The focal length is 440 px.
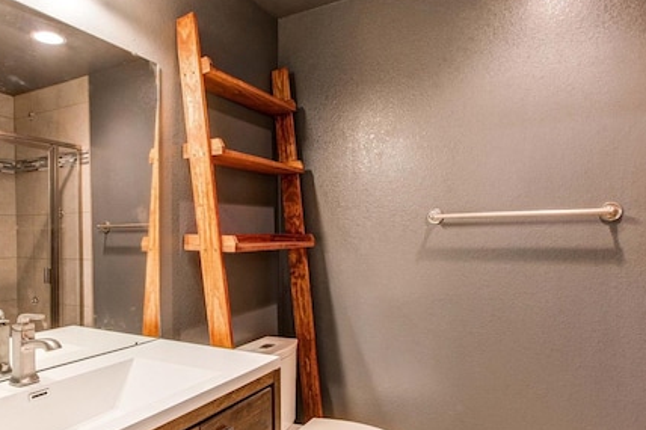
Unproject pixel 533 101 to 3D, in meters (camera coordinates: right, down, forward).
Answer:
(0.80, -0.43, 1.85)

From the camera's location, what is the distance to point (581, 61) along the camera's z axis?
5.91 feet

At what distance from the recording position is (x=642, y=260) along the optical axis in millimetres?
1684

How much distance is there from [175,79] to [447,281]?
4.50 ft

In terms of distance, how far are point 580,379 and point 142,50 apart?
200 centimetres

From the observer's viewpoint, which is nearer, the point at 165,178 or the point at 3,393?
the point at 3,393

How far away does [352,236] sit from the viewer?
2095 millimetres

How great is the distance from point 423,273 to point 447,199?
33cm

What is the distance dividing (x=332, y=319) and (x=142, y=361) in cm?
105

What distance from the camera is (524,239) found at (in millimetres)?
1819

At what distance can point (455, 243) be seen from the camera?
191cm

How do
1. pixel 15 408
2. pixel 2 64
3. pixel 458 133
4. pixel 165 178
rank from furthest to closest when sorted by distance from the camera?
1. pixel 458 133
2. pixel 165 178
3. pixel 2 64
4. pixel 15 408

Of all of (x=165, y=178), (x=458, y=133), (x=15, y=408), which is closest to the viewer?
(x=15, y=408)

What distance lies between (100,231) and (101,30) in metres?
0.63

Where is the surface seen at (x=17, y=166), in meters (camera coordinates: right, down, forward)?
(-0.82, -0.13, 1.10)

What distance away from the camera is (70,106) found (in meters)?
1.24

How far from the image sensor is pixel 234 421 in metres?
1.10

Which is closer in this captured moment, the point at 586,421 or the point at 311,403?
the point at 586,421

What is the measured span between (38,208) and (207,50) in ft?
3.20

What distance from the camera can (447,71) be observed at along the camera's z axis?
77.7 inches

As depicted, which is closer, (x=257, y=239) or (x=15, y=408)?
(x=15, y=408)

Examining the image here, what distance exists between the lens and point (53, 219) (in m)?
1.18

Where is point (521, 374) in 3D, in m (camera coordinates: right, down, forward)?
(0.77, 0.64, 1.79)
